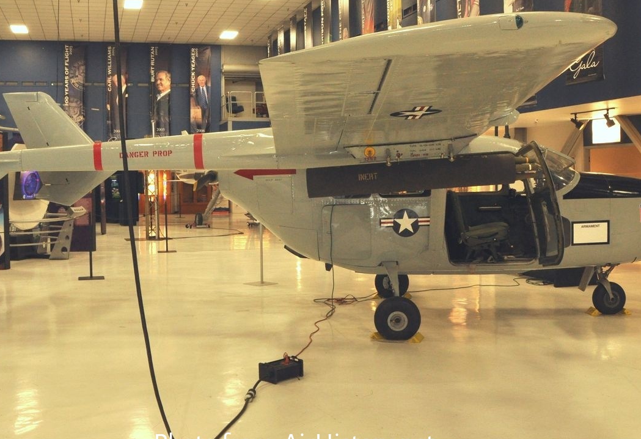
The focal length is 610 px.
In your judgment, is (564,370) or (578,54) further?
(564,370)

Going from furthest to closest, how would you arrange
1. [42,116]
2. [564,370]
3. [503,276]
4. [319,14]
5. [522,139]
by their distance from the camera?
[319,14] → [522,139] → [503,276] → [42,116] → [564,370]

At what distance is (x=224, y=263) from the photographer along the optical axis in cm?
1196

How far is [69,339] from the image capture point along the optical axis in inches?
242

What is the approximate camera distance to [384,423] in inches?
155

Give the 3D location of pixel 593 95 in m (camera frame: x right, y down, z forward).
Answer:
(4.66, -2.13, 10.60)

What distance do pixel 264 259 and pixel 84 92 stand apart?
651 inches

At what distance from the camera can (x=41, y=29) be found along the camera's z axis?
2299 cm

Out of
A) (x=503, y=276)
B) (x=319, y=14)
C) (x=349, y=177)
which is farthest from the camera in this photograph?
(x=319, y=14)

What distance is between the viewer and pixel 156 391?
2.81m

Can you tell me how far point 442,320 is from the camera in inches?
272

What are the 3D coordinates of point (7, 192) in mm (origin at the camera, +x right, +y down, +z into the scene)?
(-5904, -499, 11240)

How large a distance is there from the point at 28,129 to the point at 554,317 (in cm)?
707

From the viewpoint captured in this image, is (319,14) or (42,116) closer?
(42,116)

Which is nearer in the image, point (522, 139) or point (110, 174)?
point (110, 174)

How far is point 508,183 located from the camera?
6734mm

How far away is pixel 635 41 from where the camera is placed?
9615 mm

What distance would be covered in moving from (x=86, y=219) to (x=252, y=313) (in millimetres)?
7632

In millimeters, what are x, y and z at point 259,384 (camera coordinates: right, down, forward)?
(-464, 1238, 4642)

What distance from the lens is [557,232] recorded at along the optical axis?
6.26 metres

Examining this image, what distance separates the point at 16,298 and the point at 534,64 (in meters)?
7.45

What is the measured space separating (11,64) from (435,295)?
23242mm

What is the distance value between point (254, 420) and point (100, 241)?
565 inches
